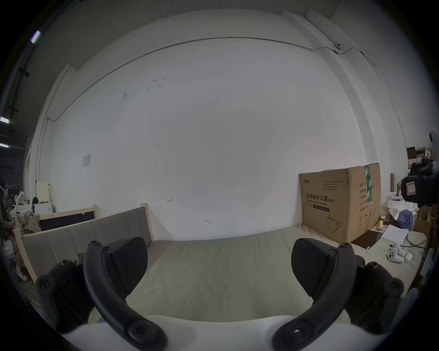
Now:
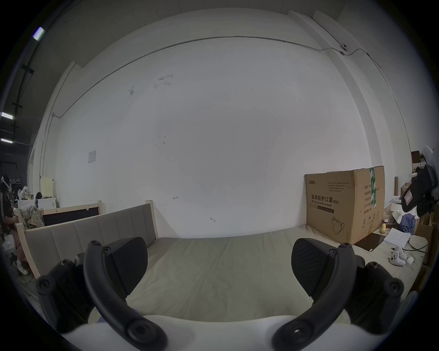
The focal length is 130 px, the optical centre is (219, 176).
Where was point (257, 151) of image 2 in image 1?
[250, 152]
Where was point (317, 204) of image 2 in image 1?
[313, 203]
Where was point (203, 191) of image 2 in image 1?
[197, 193]
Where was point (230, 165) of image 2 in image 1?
[224, 166]
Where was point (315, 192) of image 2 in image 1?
[309, 192]
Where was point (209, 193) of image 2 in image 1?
[203, 194]
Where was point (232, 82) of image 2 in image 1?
[224, 83]
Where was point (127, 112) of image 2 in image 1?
[120, 115]
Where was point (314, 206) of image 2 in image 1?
[309, 205]
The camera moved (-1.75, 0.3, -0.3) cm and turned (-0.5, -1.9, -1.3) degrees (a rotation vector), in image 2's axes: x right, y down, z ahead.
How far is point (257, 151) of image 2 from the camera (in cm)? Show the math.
Same point in image 1: (250, 152)
Lens distortion: small
With the camera's turn undone = (250, 152) rotated by (0.5, 1.9, 1.3) degrees = (255, 151)
Disparity in x = 255 - 257 = -2 px, too small to triangulate
Depth ~ 113.6 cm
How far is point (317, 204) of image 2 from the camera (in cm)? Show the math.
Same point in image 1: (313, 203)
Lens distortion: too large to triangulate
Depth ~ 89.0 cm
